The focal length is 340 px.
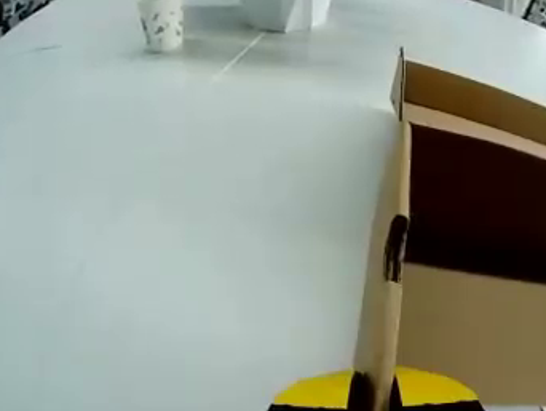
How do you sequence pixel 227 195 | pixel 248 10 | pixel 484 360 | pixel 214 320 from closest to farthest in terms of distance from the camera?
pixel 484 360, pixel 214 320, pixel 227 195, pixel 248 10

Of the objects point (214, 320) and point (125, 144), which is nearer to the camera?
point (214, 320)

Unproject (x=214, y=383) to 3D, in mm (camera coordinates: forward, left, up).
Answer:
(167, 38, -95)

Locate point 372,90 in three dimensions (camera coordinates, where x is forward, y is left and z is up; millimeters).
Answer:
(341, -103, 127)

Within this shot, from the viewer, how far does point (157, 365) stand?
0.175 meters

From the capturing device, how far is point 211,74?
377 millimetres

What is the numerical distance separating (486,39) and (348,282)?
1.928 ft

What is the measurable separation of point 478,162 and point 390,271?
0.273 ft

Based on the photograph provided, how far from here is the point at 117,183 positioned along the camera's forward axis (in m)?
0.270

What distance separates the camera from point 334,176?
259 mm

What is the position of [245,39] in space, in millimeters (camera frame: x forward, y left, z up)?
(441, 53, 233)

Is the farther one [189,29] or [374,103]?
[189,29]

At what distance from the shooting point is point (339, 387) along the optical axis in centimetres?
9.0

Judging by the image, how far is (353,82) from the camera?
1.158 feet

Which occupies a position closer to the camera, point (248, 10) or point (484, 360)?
point (484, 360)

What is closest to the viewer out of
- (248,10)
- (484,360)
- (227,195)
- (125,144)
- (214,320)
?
(484,360)

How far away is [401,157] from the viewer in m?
0.137

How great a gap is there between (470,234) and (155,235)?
211 mm

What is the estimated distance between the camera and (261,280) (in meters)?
0.205

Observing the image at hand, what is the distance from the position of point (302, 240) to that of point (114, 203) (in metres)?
0.158

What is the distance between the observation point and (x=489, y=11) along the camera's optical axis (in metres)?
0.657

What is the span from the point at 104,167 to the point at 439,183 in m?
0.277

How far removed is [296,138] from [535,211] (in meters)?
0.200
